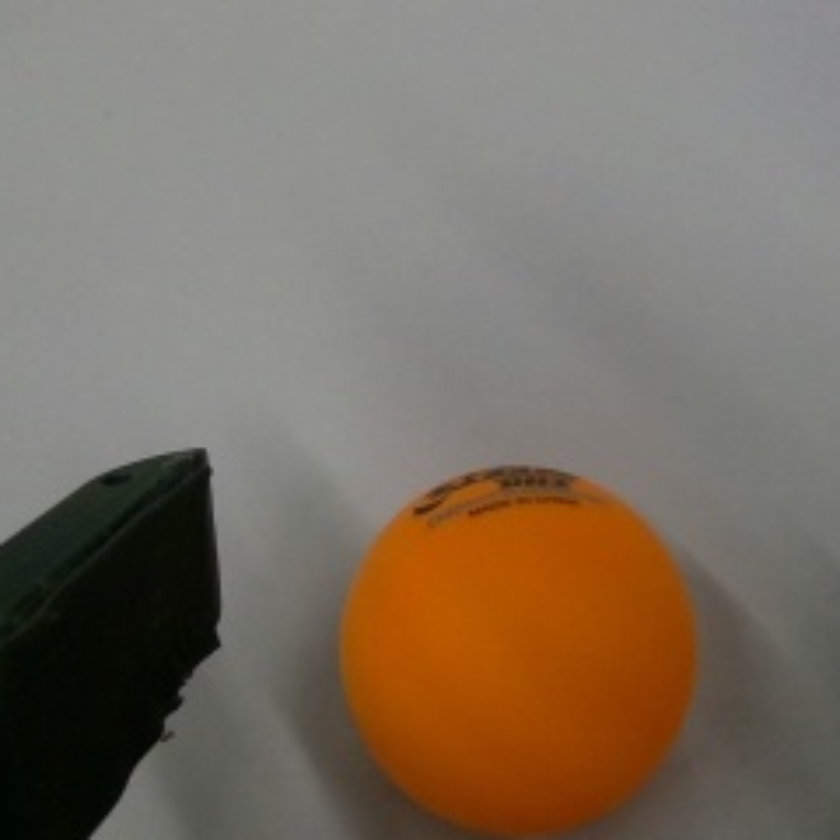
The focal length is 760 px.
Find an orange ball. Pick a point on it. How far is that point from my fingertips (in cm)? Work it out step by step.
Where the fingertips would meet: at (562, 463), depth ≈ 11.2 cm
Orange ball: at (516, 638), depth ≈ 7.5 cm
Forward = object depth - fingertip depth = 7.5 - 11.2 = -3.7 cm
Right of the fingertips ≈ -0.7 cm
Down from the fingertips ≈ 1.5 cm
Total distance = √(forward² + right² + down²) = √((-3.7)² + (-0.7)² + 1.5²) = 4.1 cm
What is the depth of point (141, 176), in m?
0.148
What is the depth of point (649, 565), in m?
0.083
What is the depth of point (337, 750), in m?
0.102
